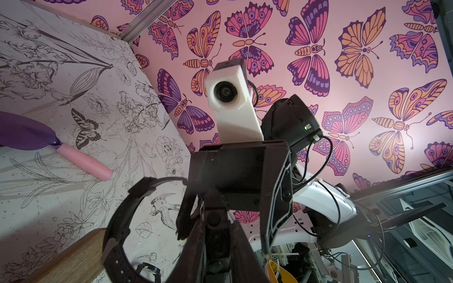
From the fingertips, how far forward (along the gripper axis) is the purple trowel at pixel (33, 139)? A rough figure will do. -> Approx. 0.16 m.
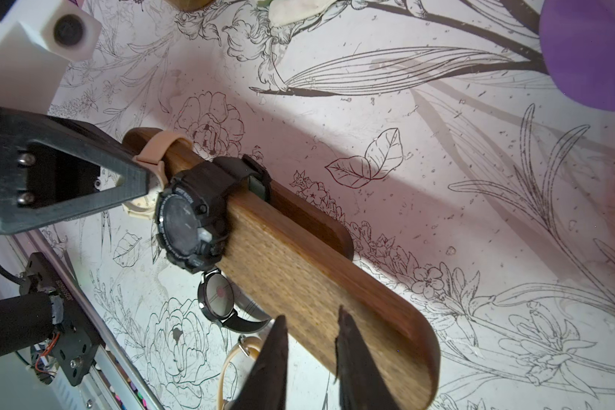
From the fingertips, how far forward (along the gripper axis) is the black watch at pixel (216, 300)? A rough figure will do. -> Approx. 0.10 m.
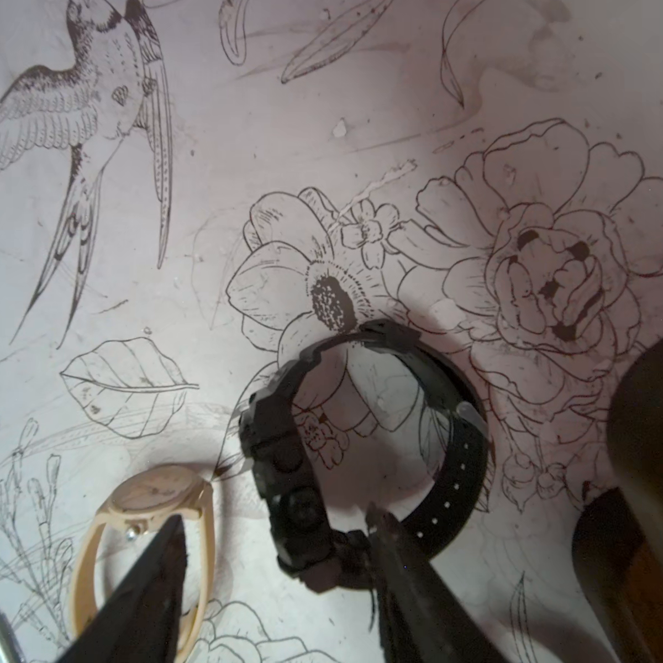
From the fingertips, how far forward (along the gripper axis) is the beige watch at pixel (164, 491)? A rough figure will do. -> Approx. 0.03 m.
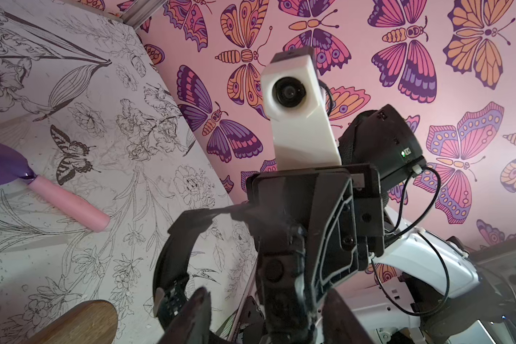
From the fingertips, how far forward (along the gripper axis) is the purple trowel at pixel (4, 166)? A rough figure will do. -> Approx. 0.18 m.
